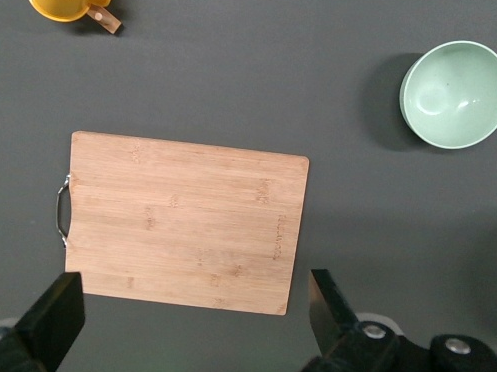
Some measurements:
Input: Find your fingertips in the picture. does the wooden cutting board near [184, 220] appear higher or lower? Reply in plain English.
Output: In the picture, the wooden cutting board near [184, 220] appears higher than the fingertips.
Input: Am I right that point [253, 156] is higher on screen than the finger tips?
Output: Yes.
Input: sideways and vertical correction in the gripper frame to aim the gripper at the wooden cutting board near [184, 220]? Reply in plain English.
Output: It's 44 millimetres to the left and 73 millimetres down.
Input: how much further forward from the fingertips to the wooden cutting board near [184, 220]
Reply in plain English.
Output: Something like 382 millimetres.
